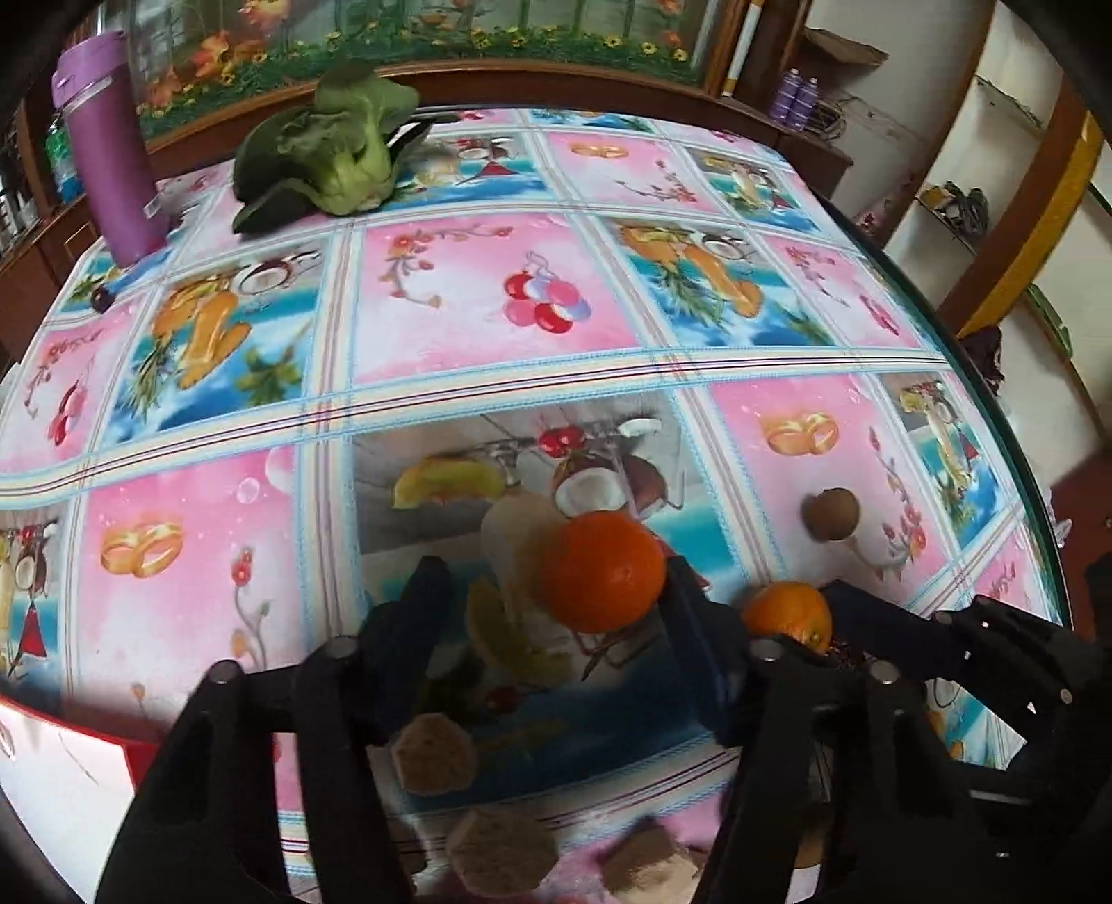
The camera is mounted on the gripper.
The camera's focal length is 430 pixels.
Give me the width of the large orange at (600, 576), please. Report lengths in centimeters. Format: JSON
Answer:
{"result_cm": 3.3}
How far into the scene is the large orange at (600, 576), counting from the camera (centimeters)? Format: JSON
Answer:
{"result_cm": 10.1}
